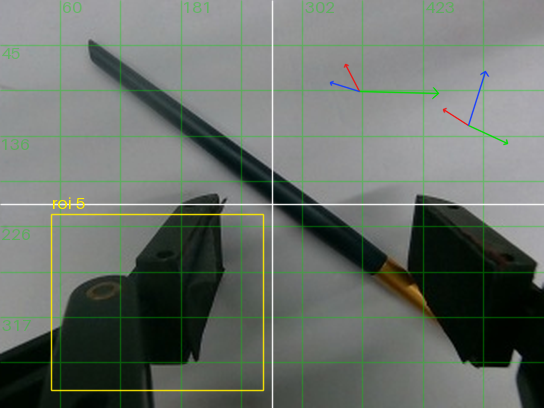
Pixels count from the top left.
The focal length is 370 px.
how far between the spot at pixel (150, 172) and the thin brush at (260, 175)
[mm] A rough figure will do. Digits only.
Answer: 33
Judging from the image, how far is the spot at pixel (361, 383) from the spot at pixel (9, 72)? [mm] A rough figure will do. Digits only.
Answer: 140
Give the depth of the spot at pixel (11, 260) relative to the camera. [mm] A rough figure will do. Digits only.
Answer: 107
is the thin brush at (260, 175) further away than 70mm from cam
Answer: yes
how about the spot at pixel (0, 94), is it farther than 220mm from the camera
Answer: no
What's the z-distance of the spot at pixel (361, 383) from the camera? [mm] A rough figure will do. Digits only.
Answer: 107
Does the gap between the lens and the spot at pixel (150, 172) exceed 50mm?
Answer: yes
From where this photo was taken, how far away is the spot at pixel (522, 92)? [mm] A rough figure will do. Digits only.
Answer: 117
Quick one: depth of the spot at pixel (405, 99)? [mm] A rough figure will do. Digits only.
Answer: 115
